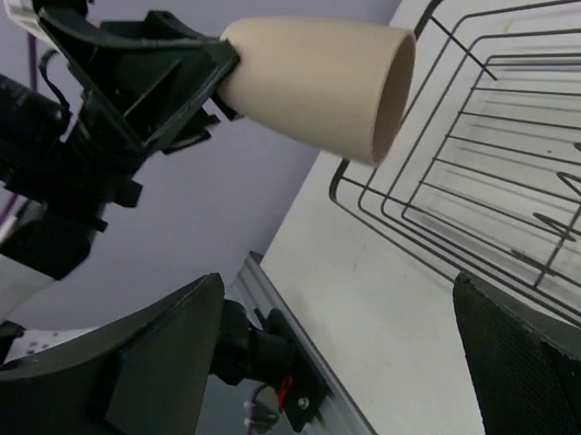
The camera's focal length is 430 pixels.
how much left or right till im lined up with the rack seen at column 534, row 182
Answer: 180 millimeters to the right.
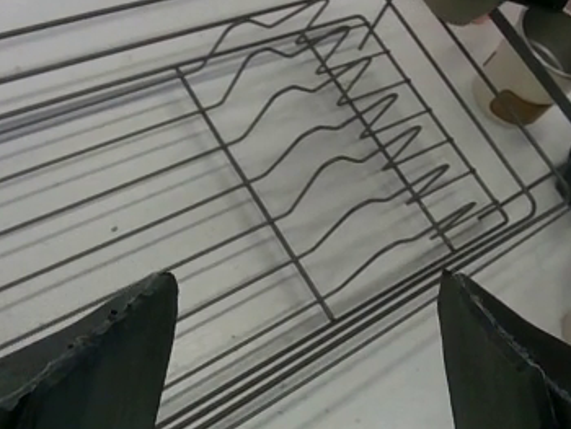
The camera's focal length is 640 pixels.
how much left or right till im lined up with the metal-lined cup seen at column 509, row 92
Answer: 156 millimeters to the right.
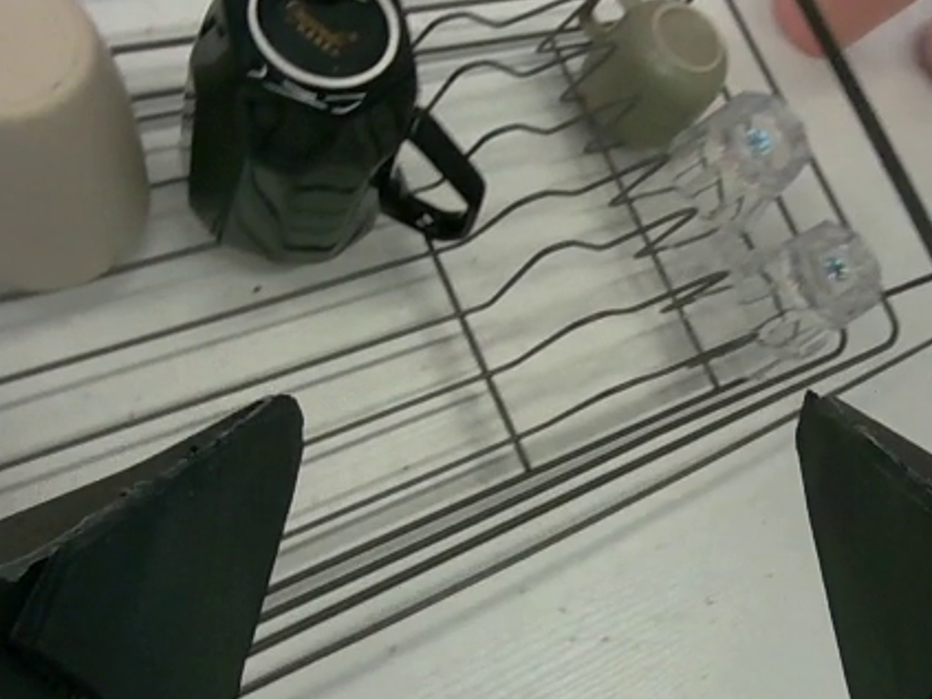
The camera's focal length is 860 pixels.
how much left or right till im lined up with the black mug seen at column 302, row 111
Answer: 79 millimeters to the left.
